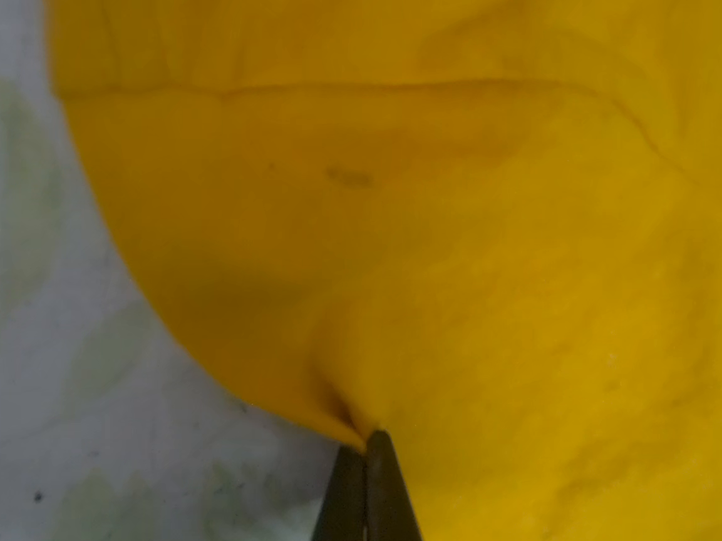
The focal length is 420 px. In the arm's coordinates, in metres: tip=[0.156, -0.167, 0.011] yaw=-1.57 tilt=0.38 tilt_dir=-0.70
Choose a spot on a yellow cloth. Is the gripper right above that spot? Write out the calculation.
Yellow cloth: at (530, 144)
Spot straight below the gripper: (361, 458)
Offset right in the image ≈ 0.034 m
Offset up in the image ≈ 0.066 m
Image right, in the arm's axes = (cos(yaw), sin(yaw)) = (cos(-1.57), sin(-1.57)) = (0.001, -1.000)
Image up, in the arm's axes = (-sin(yaw), cos(yaw)) = (1.000, 0.001)
Move = offset right · image right + offset up · image up = 0.034 · (0.001, -1.000) + 0.066 · (1.000, 0.001) = (0.066, -0.034) m
Goal = tip + move = (0.156, -0.167) + (0.066, -0.034) = (0.222, -0.201) m
Length of the move = √(0.066² + (-0.034)²) = 0.074 m
Lined up (within 0.02 m)? 0.074 ≥ 0.02, so no
